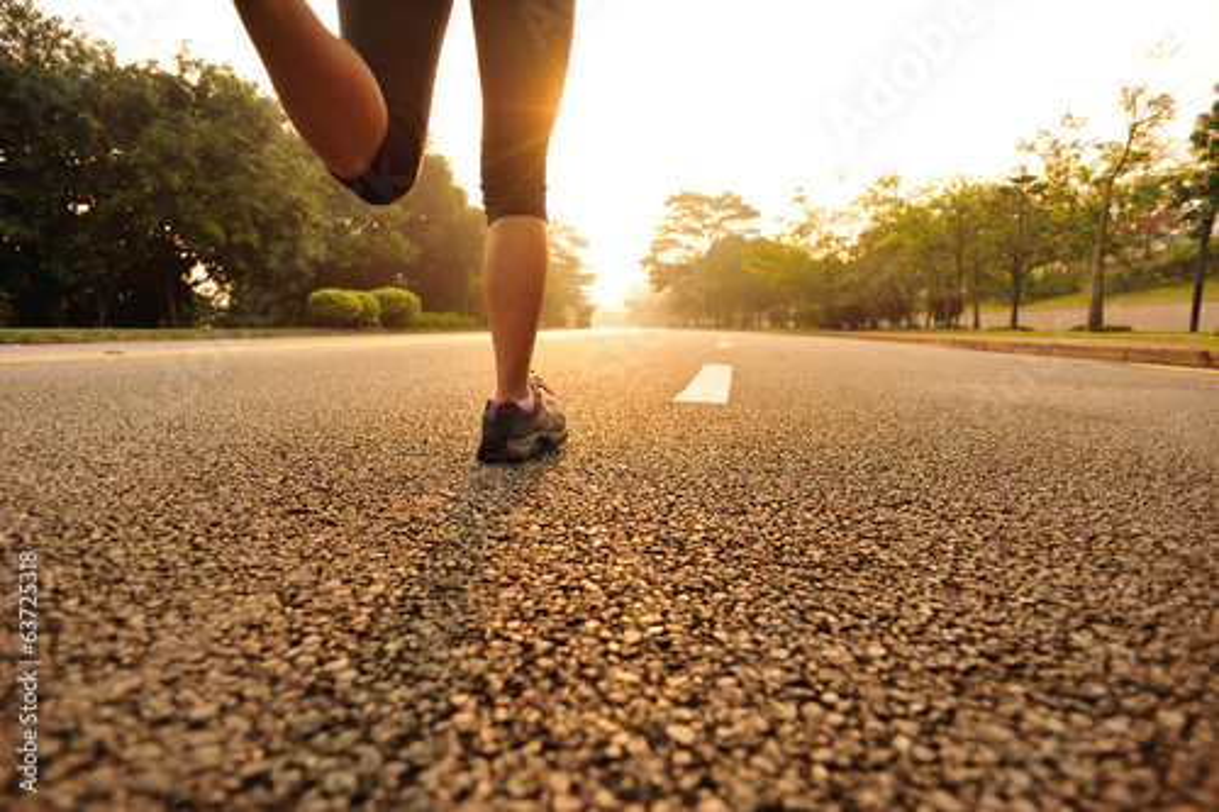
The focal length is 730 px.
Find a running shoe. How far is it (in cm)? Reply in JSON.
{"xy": [522, 427], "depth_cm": 114.2}
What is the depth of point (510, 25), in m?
1.149
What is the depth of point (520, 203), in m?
1.191
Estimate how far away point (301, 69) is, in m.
0.842
